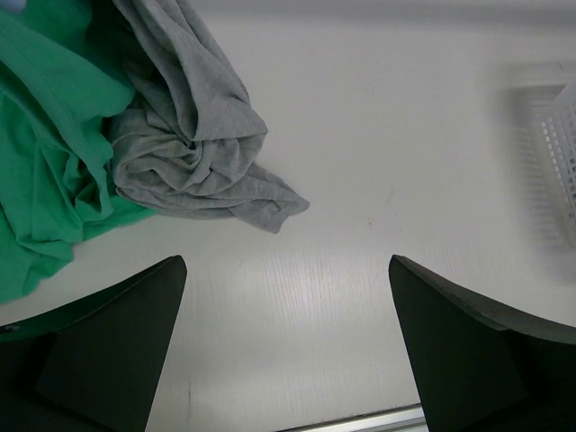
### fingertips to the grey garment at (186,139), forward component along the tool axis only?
Approximately 16.9 centimetres.

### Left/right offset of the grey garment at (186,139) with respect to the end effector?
Left 8.9 centimetres.

